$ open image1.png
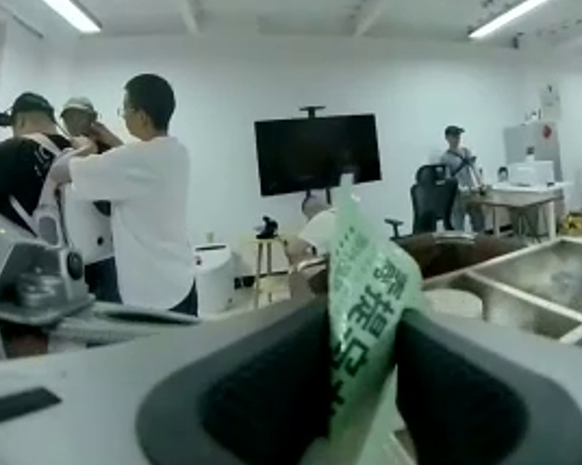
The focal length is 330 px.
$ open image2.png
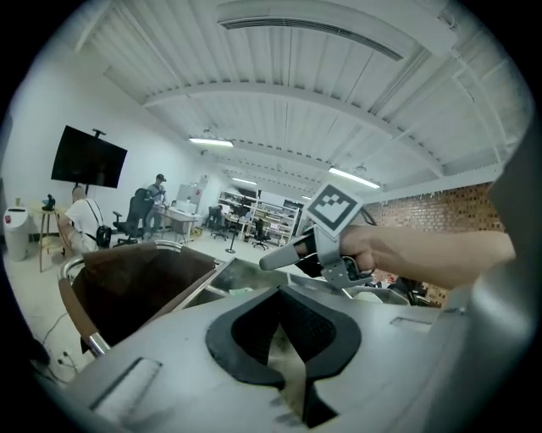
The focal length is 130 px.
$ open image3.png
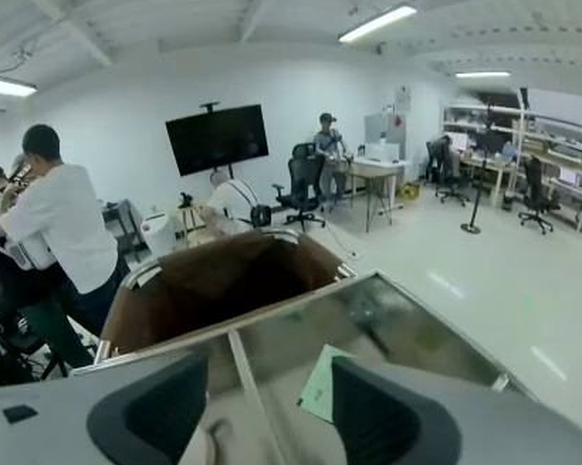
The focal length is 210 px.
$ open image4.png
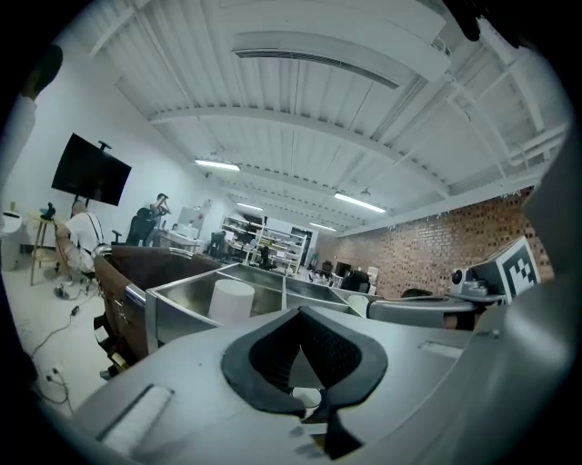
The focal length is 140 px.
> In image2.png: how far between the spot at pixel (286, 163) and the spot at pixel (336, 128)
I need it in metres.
approx. 1.81m
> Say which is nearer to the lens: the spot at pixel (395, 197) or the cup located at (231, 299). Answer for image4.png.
the cup located at (231, 299)
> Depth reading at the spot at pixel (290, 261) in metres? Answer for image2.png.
approx. 0.20m
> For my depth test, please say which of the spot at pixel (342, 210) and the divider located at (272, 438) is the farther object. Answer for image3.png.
the spot at pixel (342, 210)
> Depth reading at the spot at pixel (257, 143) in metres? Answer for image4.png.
approx. 2.24m
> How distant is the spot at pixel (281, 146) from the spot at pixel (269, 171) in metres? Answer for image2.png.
approx. 1.27m
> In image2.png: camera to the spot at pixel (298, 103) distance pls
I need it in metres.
approx. 1.26m
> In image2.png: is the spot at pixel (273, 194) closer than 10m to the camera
yes
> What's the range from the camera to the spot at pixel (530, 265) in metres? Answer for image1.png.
approx. 0.45m
